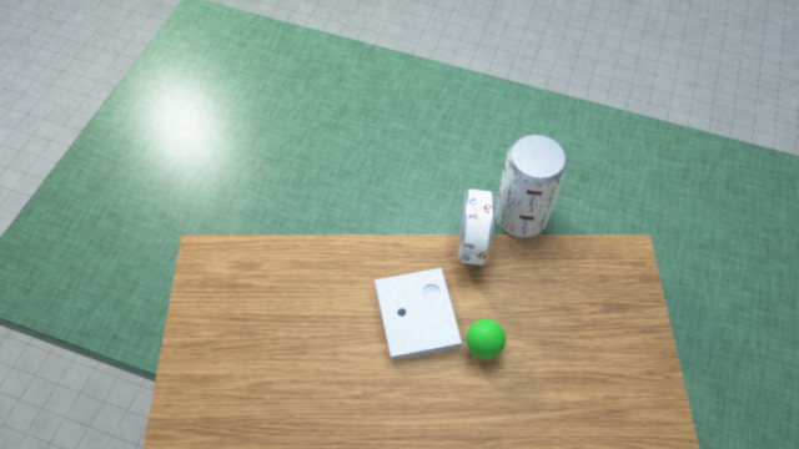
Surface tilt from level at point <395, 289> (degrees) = 0
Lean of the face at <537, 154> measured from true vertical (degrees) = 90
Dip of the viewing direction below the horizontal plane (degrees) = 58
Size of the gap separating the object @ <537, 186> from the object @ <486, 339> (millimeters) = 127
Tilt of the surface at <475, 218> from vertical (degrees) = 70
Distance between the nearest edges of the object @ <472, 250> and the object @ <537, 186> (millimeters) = 8
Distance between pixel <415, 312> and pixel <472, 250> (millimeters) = 95
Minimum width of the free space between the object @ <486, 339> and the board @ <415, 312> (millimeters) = 6
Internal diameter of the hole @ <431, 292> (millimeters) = 21
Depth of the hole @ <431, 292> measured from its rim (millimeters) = 4
